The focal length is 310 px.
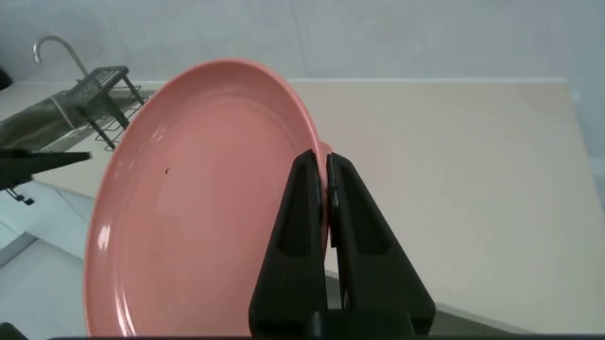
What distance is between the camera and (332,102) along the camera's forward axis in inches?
30.22

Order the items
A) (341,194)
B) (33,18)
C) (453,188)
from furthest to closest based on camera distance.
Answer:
(33,18)
(453,188)
(341,194)

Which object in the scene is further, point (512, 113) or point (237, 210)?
point (512, 113)

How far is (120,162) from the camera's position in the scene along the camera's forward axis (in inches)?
7.63

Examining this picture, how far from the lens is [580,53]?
2.056ft

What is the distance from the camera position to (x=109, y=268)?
179 millimetres

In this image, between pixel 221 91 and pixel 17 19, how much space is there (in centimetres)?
181.8

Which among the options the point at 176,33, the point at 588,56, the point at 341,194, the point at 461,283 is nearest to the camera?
the point at 341,194

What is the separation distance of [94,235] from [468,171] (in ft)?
1.672

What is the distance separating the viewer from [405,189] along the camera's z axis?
50.4 centimetres

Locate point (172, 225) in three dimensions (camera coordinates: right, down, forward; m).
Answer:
(-0.072, 0.030, 0.176)

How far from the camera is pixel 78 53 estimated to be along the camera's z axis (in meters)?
1.371

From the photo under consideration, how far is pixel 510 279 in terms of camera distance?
0.362 m

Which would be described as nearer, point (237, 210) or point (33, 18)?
point (237, 210)

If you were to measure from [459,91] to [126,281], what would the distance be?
722 mm

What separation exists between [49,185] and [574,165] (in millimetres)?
1142

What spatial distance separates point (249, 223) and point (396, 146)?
1.615 ft

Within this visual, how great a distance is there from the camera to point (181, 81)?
178 mm

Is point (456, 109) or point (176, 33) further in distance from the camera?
point (176, 33)

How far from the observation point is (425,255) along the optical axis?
1.342 ft

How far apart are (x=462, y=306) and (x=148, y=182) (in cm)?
35.4

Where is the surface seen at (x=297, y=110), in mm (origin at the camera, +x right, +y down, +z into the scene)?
(-1, -26, 130)

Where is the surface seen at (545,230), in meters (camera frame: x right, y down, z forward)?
(0.318, 0.075, 0.397)
